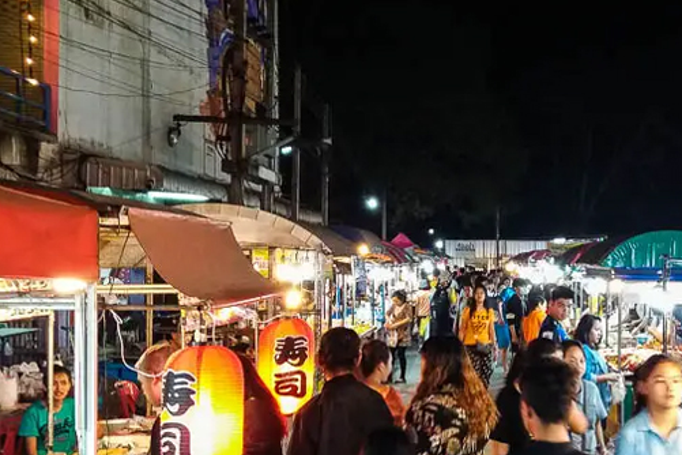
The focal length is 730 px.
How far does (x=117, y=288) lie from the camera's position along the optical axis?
699 cm

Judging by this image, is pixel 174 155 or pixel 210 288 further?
pixel 174 155

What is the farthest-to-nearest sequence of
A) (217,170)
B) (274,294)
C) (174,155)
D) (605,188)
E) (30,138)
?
(605,188)
(217,170)
(174,155)
(30,138)
(274,294)

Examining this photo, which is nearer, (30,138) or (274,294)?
(274,294)

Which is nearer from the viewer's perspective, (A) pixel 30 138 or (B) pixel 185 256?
(B) pixel 185 256

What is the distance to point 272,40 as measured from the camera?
82.9 ft

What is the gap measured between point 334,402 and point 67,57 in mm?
10557

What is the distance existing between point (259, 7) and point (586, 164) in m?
29.9

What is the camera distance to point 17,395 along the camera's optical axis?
10567 mm

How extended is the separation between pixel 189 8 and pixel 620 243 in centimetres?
1321

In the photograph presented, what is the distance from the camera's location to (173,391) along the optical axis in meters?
4.89

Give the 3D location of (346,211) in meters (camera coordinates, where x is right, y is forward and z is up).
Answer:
(0.30, 38.35, 0.82)

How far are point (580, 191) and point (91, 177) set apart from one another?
4026cm

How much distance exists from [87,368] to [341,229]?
14686 millimetres

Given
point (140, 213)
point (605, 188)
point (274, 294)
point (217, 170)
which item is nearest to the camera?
point (140, 213)

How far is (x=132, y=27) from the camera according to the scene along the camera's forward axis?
16.0 metres

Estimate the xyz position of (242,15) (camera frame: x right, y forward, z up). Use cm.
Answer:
(-224, 1687, 485)

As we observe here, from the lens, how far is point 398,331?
1558cm

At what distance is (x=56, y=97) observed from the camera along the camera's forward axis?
1299 centimetres

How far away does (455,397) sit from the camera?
484cm

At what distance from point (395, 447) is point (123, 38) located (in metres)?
14.2

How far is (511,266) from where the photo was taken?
35.4m

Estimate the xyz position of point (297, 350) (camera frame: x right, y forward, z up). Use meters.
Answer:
(-0.47, 7.90, -1.34)
